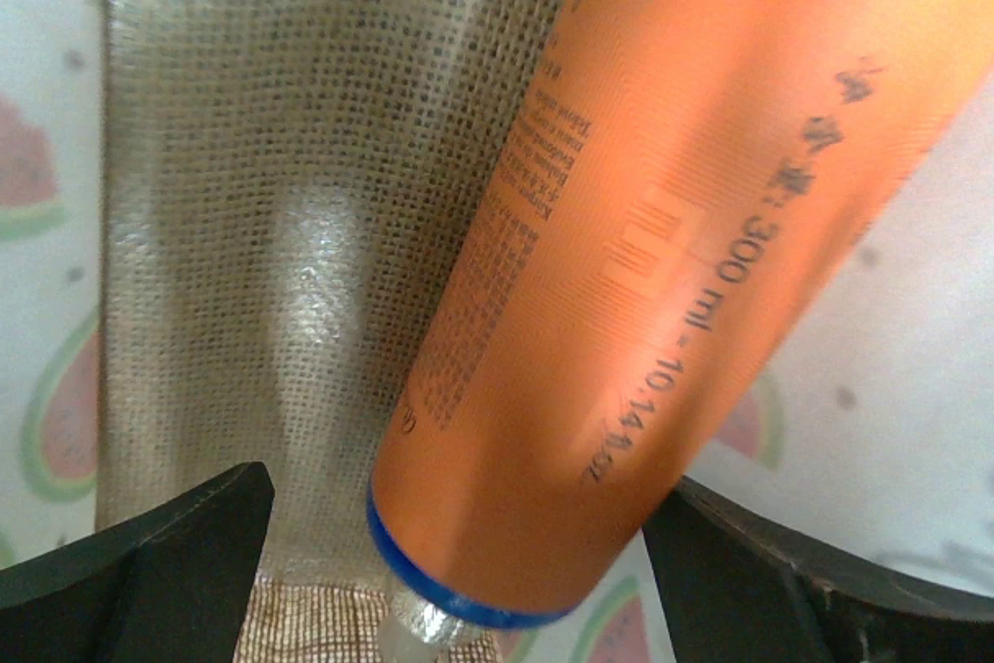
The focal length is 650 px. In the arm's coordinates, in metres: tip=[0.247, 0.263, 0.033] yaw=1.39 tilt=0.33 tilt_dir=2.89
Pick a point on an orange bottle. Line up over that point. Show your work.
Orange bottle: at (704, 151)
Where the gripper would land: (451, 477)
Gap right in the image ≈ 0.032 m
Gap up in the image ≈ 0.077 m
Image right, in the arm's axes = (cos(yaw), sin(yaw)) = (cos(1.39), sin(1.39)) = (0.180, 0.984)
Image up, in the arm's axes = (-sin(yaw), cos(yaw)) = (-0.984, 0.180)
Move = gap right × image right + gap up × image up = 0.032 × (0.180, 0.984) + 0.077 × (-0.984, 0.180) = (-0.070, 0.045) m
Target = tip + move = (0.247, 0.263) + (-0.070, 0.045) = (0.177, 0.308) m
Length of the move = √((-0.070)² + 0.045²) = 0.083 m
Already lined up (within 0.02 m)? 0.083 ≥ 0.02, so no
